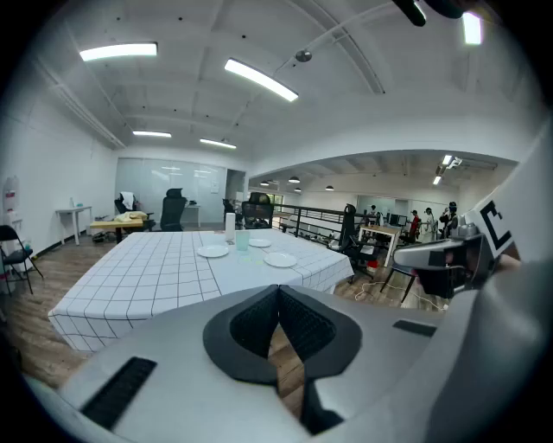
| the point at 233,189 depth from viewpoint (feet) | 19.4 |
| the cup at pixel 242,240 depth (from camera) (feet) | 2.2 |
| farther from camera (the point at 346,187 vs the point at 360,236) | point at 346,187 |
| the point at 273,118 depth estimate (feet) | 12.0 |
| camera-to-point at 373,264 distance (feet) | 6.4 |
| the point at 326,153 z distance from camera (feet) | 9.0 |
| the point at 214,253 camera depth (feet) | 2.0 |
